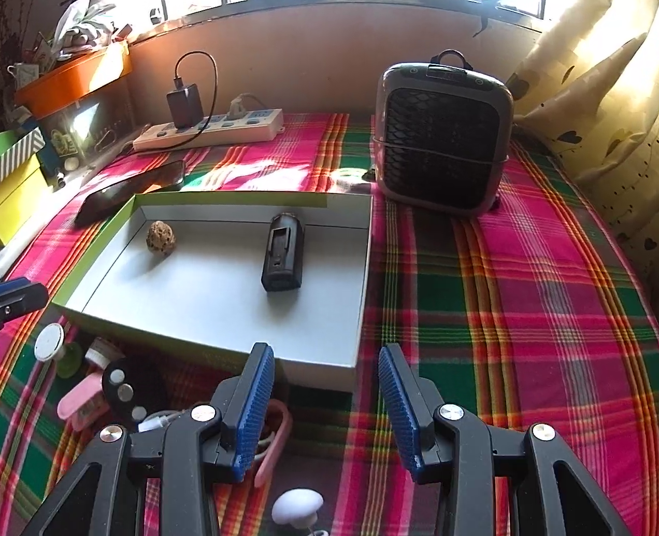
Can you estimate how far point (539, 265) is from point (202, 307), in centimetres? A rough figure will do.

Roughly 28 cm

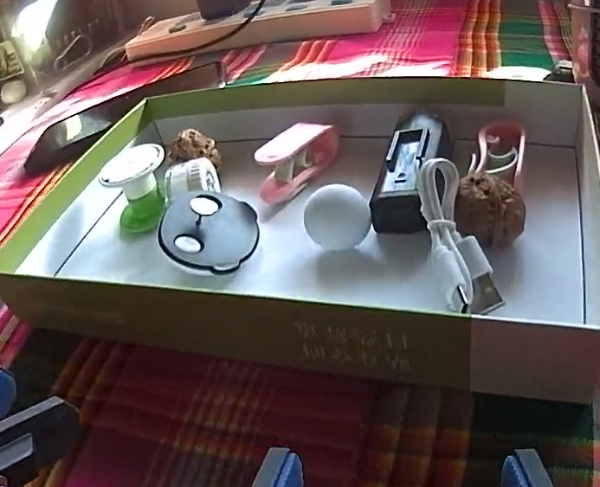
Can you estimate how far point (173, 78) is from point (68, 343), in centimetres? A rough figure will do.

Roughly 26 cm

